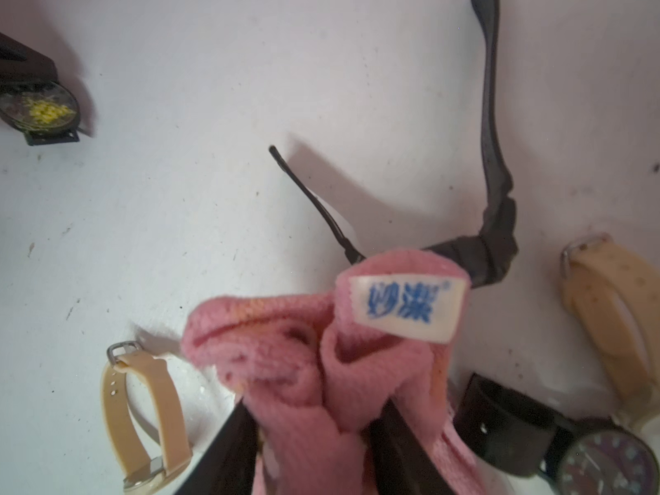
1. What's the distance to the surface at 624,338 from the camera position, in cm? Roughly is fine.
11 centimeters
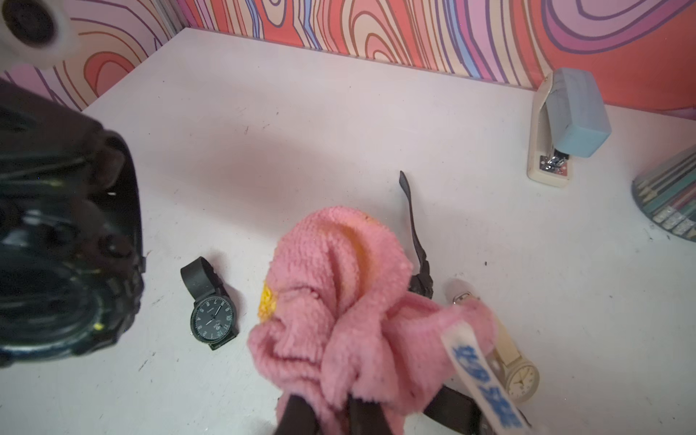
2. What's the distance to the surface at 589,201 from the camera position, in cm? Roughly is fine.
27 centimeters
